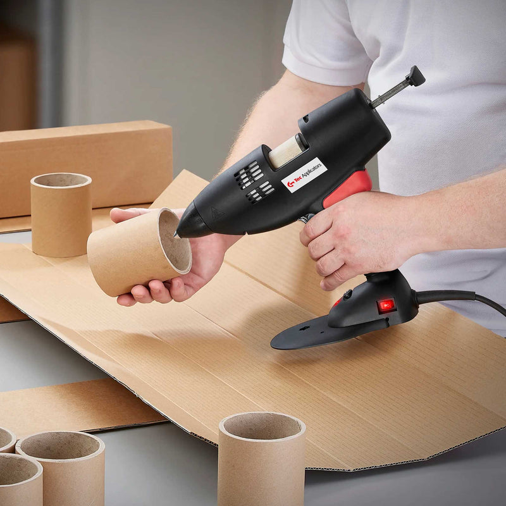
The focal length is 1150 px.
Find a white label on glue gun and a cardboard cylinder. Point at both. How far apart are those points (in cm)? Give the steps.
White label on glue gun: at (304, 175), depth: about 125.9 cm
Cardboard cylinder: at (138, 252), depth: about 131.9 cm
Difference across the image: about 20.5 cm
Depth difference = 131.9 - 125.9 = 6.0 cm
Total distance = sqrt(difference across the image^2 + depth difference^2) = sqrt(20.5^2 + 6.0^2) = 21.4 cm
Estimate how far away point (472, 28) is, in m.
1.36
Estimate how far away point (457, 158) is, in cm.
140.6
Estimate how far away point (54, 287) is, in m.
1.47
